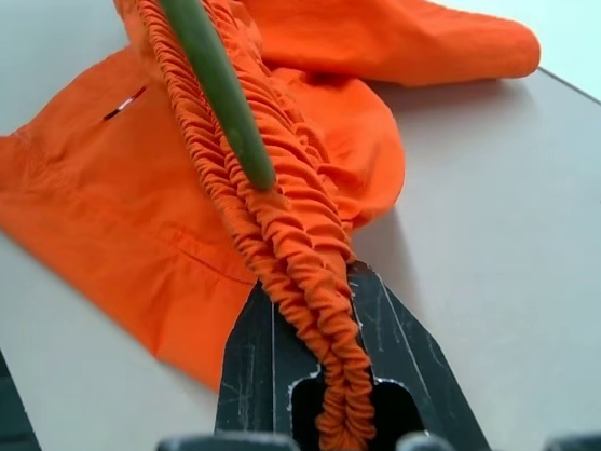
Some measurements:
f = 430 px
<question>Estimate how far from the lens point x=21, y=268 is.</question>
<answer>~21.9 centimeters.</answer>
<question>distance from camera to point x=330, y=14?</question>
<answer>~22.9 centimeters.</answer>
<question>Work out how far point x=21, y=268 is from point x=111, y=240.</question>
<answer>~6.4 centimeters.</answer>
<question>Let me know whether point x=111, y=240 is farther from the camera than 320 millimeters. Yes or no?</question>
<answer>No.</answer>
